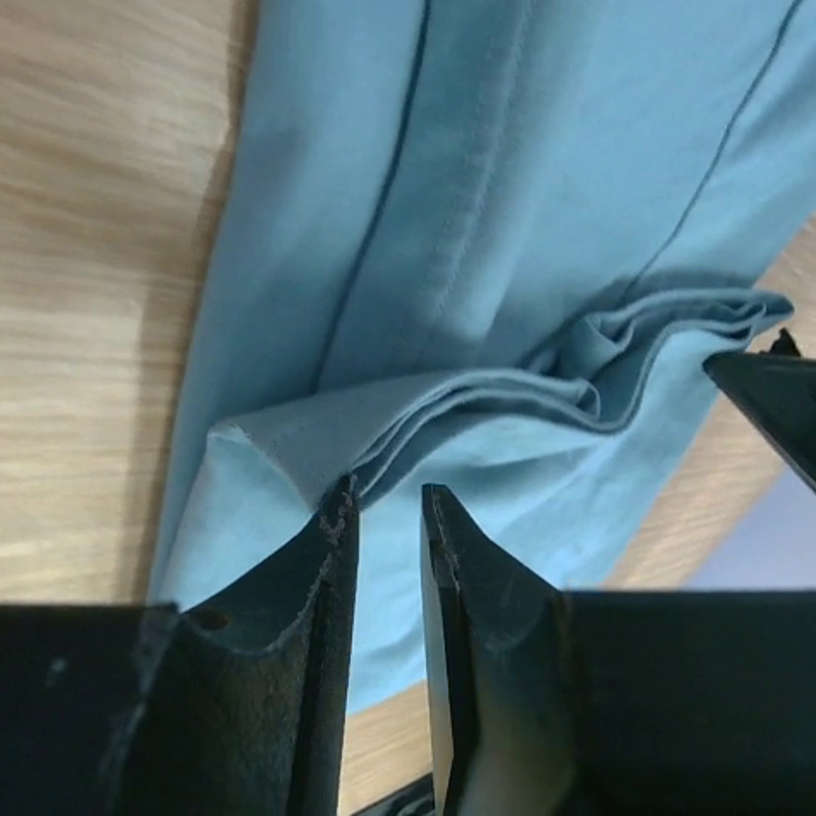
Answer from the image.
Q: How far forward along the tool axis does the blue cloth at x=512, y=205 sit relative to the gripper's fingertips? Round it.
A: Roughly 5 cm ahead of the tips.
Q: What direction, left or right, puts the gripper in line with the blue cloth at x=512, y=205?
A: right
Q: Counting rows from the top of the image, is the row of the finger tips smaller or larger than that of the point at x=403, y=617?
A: The row number is smaller for the finger tips.
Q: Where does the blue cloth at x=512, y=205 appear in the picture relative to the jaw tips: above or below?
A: In the picture, the blue cloth at x=512, y=205 is above the jaw tips.
